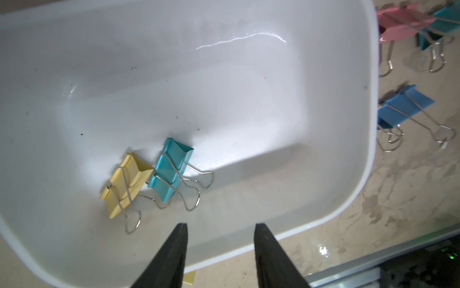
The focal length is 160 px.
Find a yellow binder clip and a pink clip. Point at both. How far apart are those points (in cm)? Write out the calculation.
Yellow binder clip: at (128, 179), depth ≈ 14.3 cm
Pink clip: at (395, 30), depth ≈ 15.2 cm
Gap in the image plane ≈ 27.9 cm
Depth gap = 15.2 - 14.3 = 0.9 cm
Total distance = √(gap in the image plane² + depth gap²) = √(27.9² + 0.9²) = 27.9 cm
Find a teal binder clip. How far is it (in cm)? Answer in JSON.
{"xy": [166, 177], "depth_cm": 14.9}
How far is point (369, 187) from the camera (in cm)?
20.9
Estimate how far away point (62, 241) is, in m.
0.117
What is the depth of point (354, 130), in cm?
12.2
